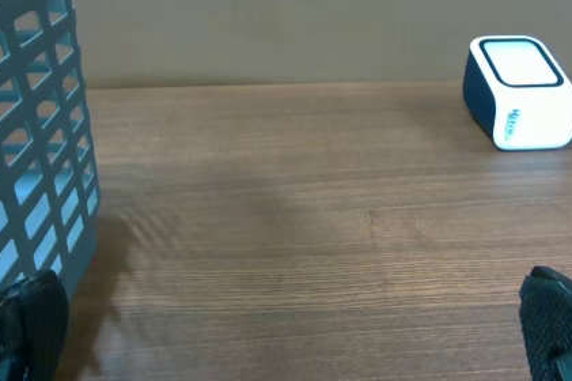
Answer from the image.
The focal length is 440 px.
Operator: In the direction the gripper is pointing, how far off is the small white box located at (522, 102)? Give it in m.
Robot: Roughly 0.339 meters
Operator: Check whether the small white box located at (522, 102) lies right of the TCP. (Y/N)
Robot: Y
